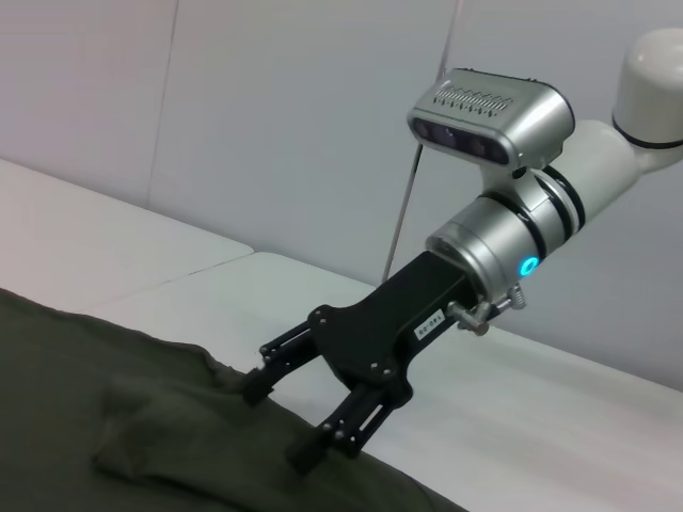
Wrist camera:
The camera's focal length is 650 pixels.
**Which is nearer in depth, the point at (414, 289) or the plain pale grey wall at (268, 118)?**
the point at (414, 289)

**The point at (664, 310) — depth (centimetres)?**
approximately 77.6 cm

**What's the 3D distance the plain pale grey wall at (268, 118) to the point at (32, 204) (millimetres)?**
approximately 332 mm

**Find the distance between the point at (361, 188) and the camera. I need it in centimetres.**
approximately 86.7 cm

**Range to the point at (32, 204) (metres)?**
approximately 0.869 m

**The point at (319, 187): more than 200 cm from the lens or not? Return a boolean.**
false

